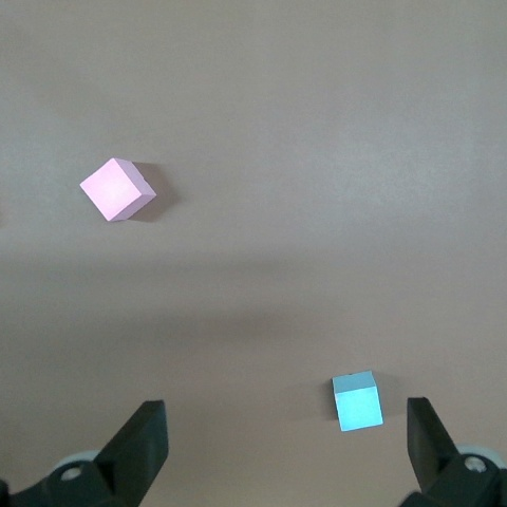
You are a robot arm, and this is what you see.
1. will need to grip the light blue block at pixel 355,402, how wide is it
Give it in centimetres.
6.4
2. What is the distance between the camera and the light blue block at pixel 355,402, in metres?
0.580
